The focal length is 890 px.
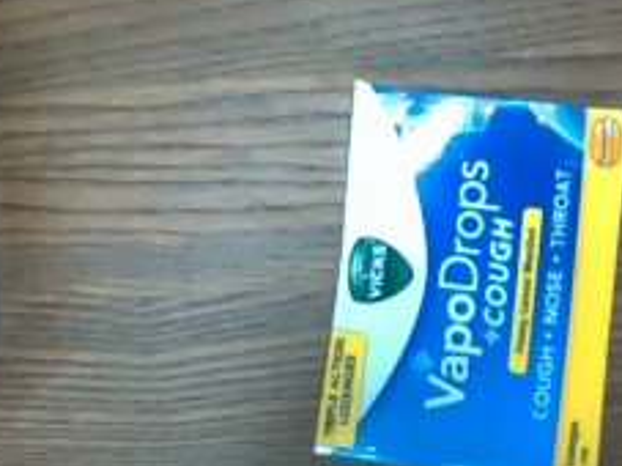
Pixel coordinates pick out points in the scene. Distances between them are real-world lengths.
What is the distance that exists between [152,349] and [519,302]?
0.397ft

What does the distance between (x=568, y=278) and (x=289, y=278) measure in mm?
88

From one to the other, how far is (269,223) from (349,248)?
0.041 m

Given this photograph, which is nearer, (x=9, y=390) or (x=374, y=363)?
(x=374, y=363)

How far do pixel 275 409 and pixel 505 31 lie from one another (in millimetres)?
147

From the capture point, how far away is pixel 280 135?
11.86 inches

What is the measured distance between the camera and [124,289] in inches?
11.99

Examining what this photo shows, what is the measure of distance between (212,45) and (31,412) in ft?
0.465

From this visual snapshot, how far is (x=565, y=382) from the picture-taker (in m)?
0.268

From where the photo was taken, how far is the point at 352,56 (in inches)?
11.80

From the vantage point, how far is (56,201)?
1.002ft

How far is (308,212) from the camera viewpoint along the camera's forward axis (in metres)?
0.301

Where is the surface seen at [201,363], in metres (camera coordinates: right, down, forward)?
(-0.038, 0.043, 0.303)

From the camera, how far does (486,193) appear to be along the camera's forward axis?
269mm

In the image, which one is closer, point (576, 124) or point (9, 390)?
point (576, 124)

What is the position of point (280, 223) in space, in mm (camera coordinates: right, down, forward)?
(-11, -4, 302)

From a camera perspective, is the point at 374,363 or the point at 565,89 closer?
the point at 374,363

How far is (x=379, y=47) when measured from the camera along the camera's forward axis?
29.9 centimetres

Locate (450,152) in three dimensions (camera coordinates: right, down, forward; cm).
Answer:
(4.1, -2.4, 26.9)

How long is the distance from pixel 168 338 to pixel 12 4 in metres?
0.132

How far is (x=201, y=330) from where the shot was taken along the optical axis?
303 mm
